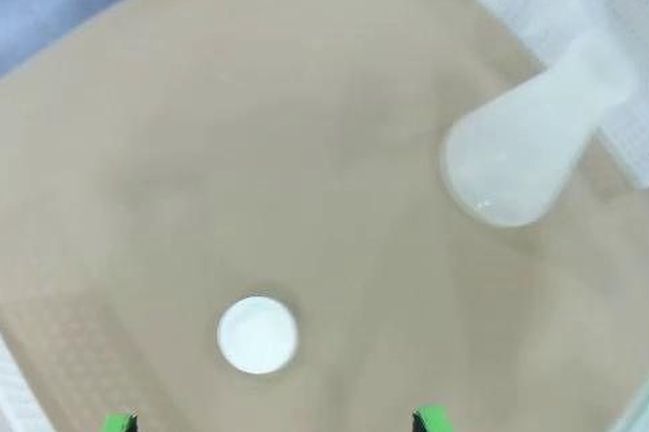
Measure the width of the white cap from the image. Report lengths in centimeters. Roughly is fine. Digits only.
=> 6
